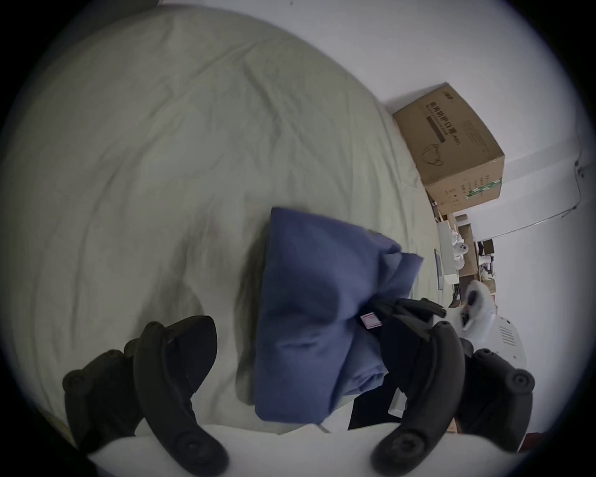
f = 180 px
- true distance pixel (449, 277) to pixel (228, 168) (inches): 37.0
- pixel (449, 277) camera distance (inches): 24.3
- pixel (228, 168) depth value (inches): 5.4
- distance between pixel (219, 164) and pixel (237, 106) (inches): 3.5
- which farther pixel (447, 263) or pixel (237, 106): pixel (447, 263)
